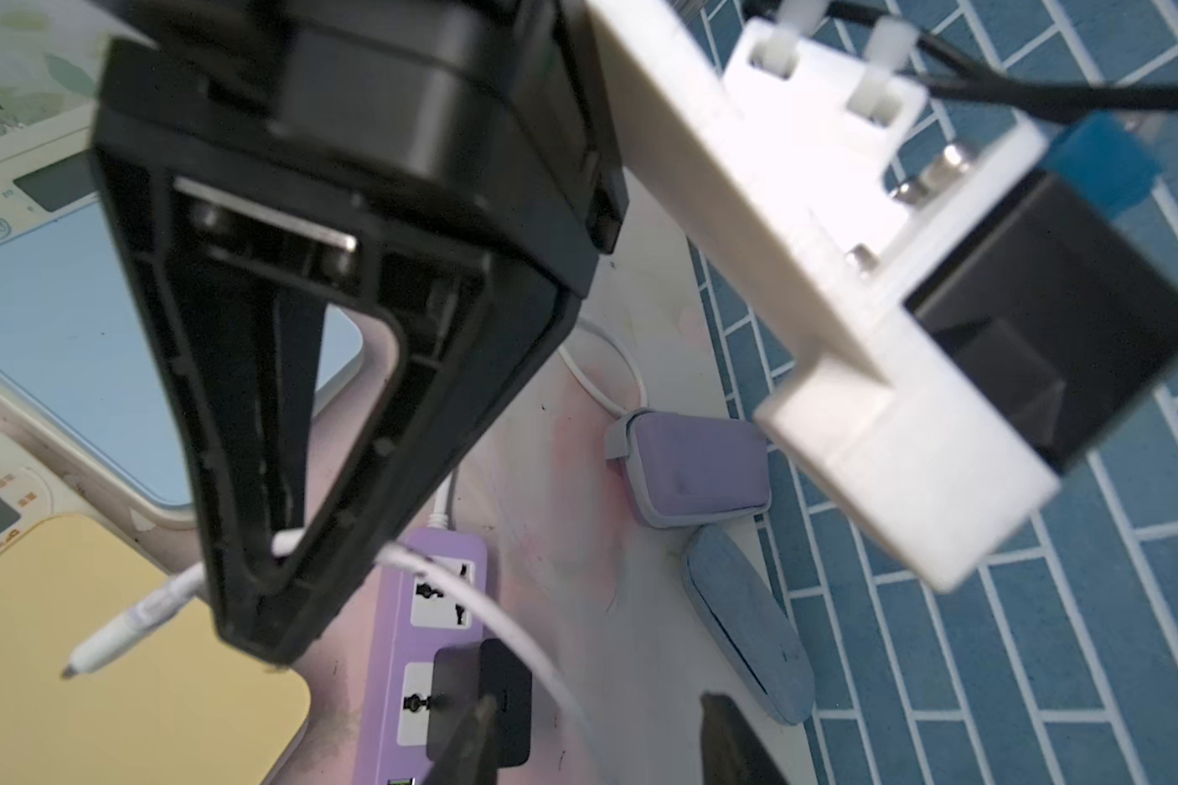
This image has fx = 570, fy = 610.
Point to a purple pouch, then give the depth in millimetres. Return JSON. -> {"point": [696, 468], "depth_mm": 455}
